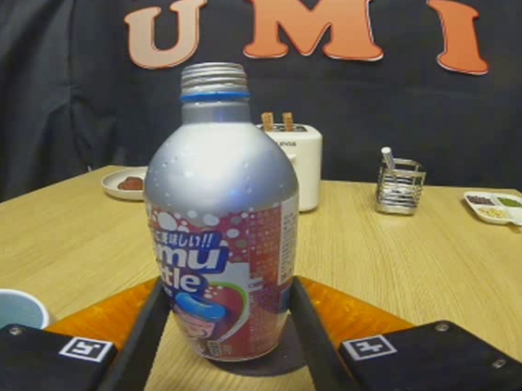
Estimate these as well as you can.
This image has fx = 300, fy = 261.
[request] Give me the depth of the white toaster-like box near x=300, y=160. Measure in m. Reply in plain English.
[reply] The white toaster-like box near x=300, y=160 sits about 0.496 m away.
[request] Give me the depth of the silver juice bottle near x=222, y=222. Measure in m. Reply in plain English.
[reply] The silver juice bottle near x=222, y=222 sits about 0.104 m away.
[request] Give me the depth of the wooden table near x=453, y=278. Measure in m. Reply in plain English.
[reply] The wooden table near x=453, y=278 sits about 0.289 m away.
[request] Judging by the image, how wide do you think the silver juice bottle near x=222, y=222 is in m? Reply in plain English.
[reply] Around 0.058 m across.
